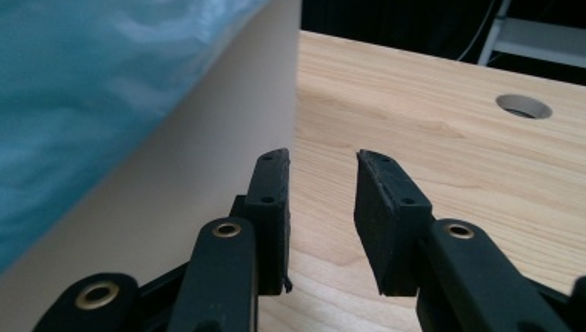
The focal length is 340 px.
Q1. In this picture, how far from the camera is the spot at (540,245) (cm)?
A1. Approximately 20 centimetres

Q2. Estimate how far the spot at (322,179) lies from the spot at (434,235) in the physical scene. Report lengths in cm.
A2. Approximately 17 centimetres

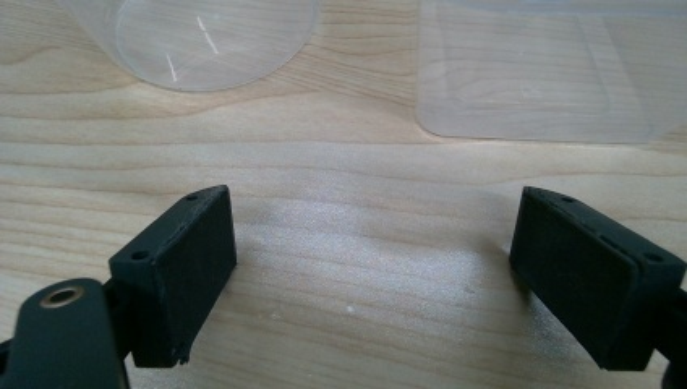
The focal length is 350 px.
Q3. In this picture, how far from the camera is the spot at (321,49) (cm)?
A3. Approximately 14 centimetres

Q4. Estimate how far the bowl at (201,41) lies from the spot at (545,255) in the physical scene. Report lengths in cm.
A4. Approximately 14 centimetres

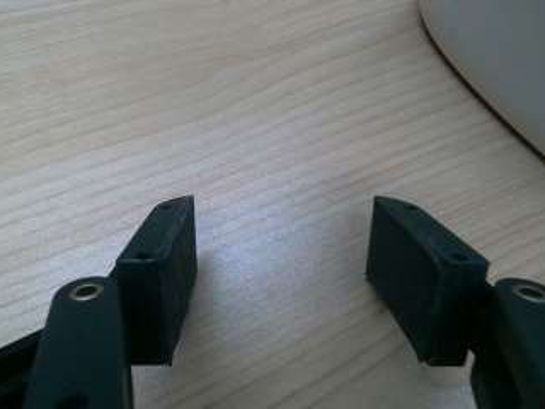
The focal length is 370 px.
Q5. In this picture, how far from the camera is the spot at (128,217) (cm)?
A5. Approximately 12 centimetres

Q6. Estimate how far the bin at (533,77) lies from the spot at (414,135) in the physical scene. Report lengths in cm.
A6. Approximately 4 centimetres

